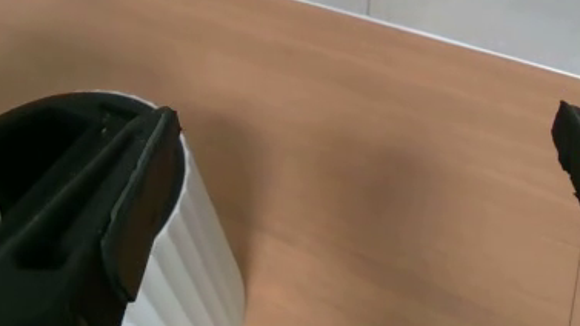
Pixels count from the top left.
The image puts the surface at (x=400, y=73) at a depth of 59.6 centimetres.
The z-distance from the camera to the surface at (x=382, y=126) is 56.9 centimetres.
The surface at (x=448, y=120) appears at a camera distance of 55.2 centimetres.
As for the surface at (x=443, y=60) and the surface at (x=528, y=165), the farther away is the surface at (x=443, y=60).
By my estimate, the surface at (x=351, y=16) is 67.3 centimetres from the camera.
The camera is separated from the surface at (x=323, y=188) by 53.5 centimetres.
